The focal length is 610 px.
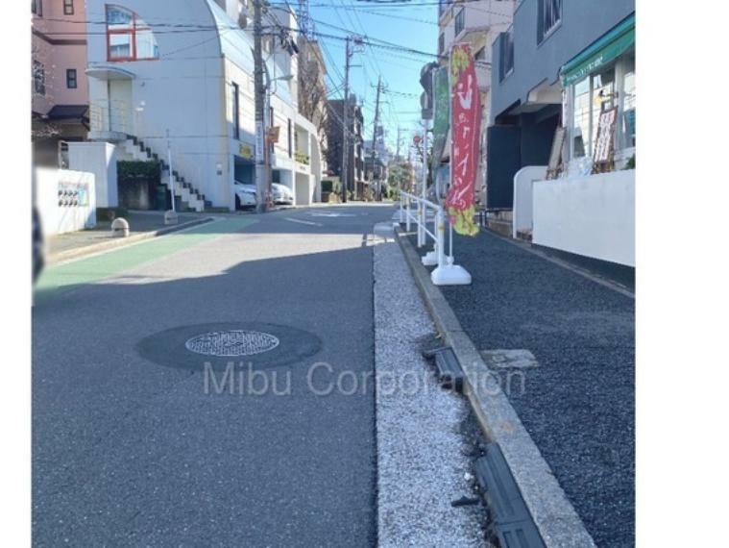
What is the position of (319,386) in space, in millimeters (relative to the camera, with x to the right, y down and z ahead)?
(-313, 782, 4207)

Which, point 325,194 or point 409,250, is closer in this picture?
point 409,250

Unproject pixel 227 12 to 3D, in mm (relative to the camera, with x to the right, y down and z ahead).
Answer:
(-6702, -12771, 29625)

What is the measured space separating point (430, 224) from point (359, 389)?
43.6 feet

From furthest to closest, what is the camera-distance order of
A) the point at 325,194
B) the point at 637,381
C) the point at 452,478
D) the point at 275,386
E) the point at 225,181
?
the point at 325,194
the point at 225,181
the point at 275,386
the point at 452,478
the point at 637,381

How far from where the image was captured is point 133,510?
263 centimetres

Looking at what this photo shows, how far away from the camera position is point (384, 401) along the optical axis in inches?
156

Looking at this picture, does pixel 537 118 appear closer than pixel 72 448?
No

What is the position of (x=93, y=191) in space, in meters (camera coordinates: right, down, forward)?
(-5.61, -1.70, 12.57)

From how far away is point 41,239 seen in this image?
36.1 inches

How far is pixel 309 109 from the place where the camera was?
181ft

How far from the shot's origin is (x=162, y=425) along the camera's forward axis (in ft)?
11.5

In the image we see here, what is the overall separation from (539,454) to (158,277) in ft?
22.4

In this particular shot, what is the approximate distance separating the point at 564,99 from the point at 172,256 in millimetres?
8210

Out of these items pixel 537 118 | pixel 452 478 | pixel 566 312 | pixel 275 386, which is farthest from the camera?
pixel 537 118

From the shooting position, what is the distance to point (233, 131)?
88.2ft

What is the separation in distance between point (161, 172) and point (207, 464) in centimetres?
2338

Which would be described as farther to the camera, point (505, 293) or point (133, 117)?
point (133, 117)

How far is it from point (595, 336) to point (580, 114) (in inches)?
304

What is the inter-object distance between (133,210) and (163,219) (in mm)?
6591

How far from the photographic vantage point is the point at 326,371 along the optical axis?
4.55 m

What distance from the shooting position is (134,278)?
8469mm

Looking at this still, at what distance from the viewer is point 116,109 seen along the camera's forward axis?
2594cm
